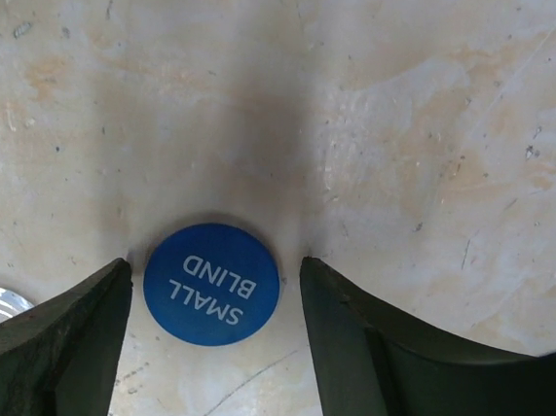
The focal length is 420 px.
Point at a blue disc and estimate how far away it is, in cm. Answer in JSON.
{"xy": [209, 282], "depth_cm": 14.9}
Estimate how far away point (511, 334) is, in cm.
16.3
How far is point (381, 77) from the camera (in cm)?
13.0
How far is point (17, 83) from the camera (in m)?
0.130
